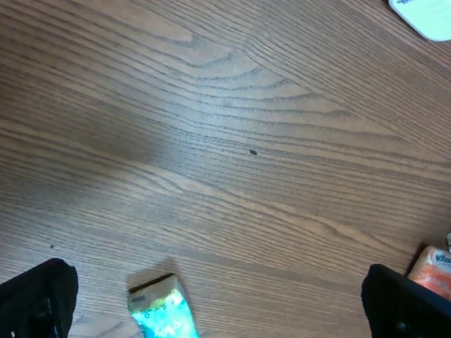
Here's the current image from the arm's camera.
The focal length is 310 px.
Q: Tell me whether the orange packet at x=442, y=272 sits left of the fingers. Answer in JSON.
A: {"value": false}
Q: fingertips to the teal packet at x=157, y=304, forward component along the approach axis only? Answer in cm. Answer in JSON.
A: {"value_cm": 12.5}
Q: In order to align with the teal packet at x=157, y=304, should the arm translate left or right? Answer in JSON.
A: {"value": "left"}
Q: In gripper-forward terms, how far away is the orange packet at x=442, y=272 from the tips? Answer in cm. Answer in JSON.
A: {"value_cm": 22.0}
